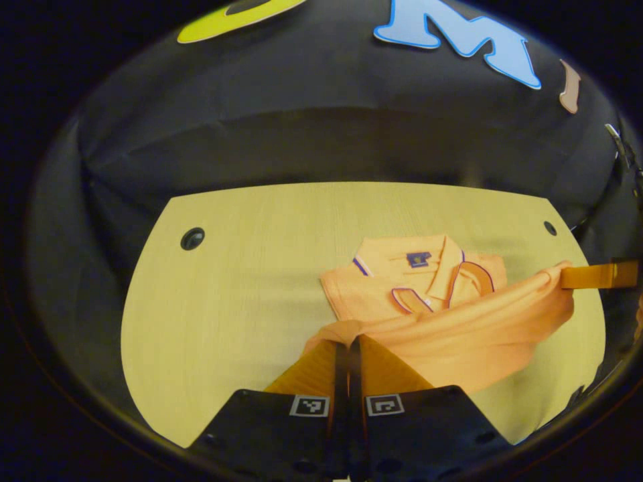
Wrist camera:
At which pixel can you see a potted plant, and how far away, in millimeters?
No potted plant in view, so I can't say.
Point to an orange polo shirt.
(427, 288)
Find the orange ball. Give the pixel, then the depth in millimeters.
I don't see an orange ball.
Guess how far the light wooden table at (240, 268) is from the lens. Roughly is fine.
The light wooden table at (240, 268) lies at roughly 346 mm from the camera.
